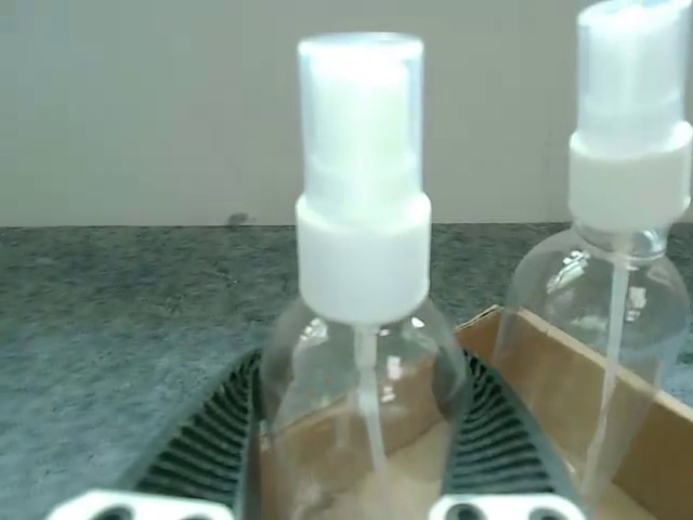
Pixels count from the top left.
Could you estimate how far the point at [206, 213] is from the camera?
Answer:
Approx. 309 millimeters
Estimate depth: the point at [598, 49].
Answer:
Approx. 88 millimeters
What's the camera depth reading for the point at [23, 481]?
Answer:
Approx. 162 millimeters
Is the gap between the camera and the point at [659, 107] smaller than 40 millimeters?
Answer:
No
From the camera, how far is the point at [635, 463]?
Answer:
Approx. 162 millimeters
